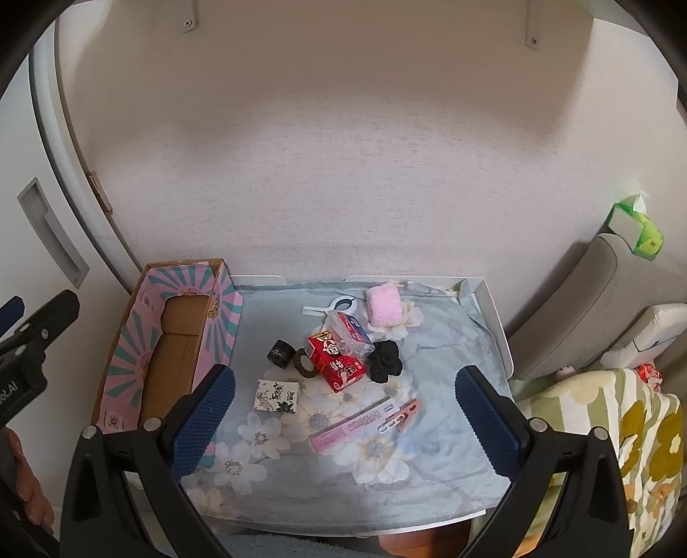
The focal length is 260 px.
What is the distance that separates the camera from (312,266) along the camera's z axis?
1.427 feet

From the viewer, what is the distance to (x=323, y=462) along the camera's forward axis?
0.964 feet

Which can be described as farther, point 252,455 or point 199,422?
point 252,455

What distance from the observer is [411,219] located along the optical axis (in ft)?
1.155

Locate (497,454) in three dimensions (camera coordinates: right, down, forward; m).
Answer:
(0.052, 0.055, 0.064)

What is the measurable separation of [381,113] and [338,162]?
0.079 metres

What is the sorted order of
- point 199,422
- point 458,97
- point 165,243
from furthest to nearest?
point 165,243 > point 458,97 > point 199,422

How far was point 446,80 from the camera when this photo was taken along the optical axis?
0.197 m

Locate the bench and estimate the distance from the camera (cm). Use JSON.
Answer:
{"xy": [494, 313], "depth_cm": 40.6}

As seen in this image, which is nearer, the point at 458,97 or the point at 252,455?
the point at 458,97

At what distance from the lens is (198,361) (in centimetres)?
27.8

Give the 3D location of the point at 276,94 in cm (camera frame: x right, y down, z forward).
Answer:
(-7.0, -20.9, 21.7)

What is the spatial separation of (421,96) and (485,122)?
85mm

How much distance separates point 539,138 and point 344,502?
53.8cm

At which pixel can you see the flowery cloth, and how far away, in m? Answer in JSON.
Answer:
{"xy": [438, 344], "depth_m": 0.406}

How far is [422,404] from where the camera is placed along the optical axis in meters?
0.345

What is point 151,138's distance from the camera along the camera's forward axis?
229 mm

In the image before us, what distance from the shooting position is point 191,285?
40.8cm

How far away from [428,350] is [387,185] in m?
0.258
